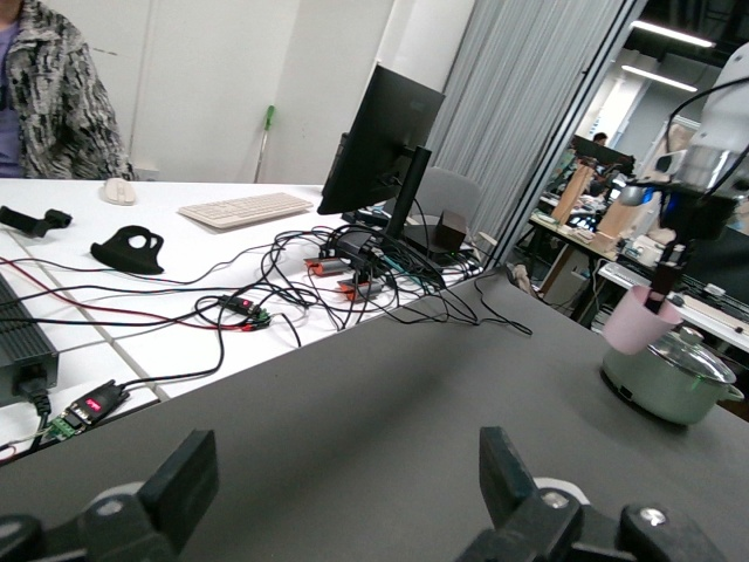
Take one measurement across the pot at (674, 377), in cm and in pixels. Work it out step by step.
Physical size ≈ 22.9 cm
Opposite edges: (627, 398), (714, 356)
Apparent size = √((714 − 627)² + (398 − 356)²) = 97 px
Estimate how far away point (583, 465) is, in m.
0.769
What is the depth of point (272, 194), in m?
1.369
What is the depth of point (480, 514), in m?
0.592
